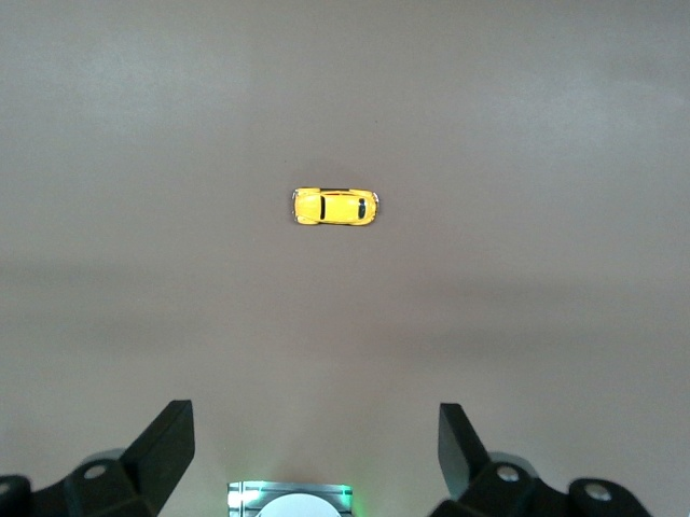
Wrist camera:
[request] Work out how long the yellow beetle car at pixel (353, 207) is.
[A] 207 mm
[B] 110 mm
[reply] B
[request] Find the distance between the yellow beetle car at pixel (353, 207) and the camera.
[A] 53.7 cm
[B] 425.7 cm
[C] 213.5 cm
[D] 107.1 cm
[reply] A
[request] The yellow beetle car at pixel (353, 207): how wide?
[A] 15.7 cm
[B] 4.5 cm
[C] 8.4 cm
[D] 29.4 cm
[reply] B
